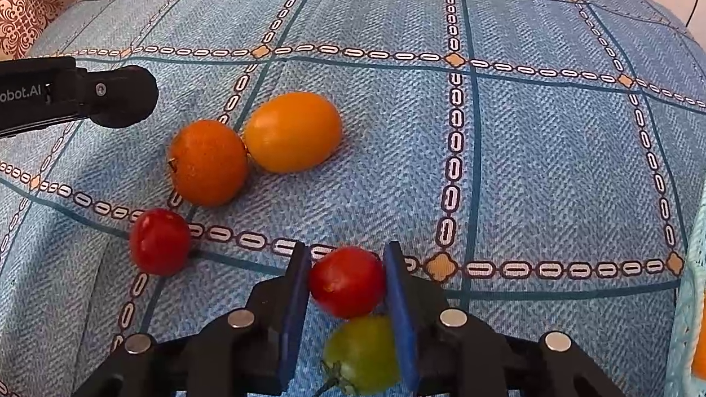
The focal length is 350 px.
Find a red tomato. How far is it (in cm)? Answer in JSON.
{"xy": [348, 279], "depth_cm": 10.0}
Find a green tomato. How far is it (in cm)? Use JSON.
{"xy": [357, 355], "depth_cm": 8.7}
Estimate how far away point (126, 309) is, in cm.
12.1
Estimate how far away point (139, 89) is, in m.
0.139
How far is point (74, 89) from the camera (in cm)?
9.7
